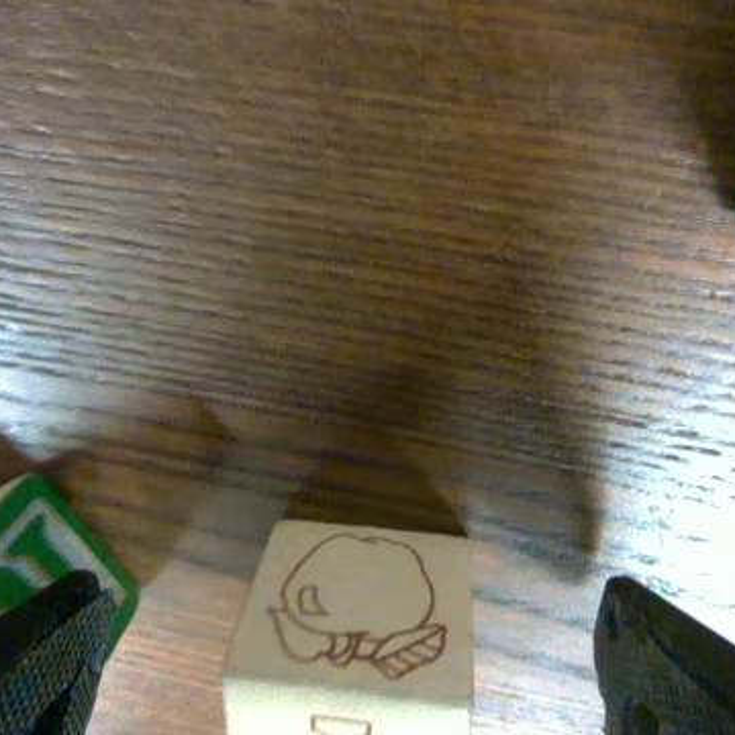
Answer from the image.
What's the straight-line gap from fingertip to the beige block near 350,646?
13 mm
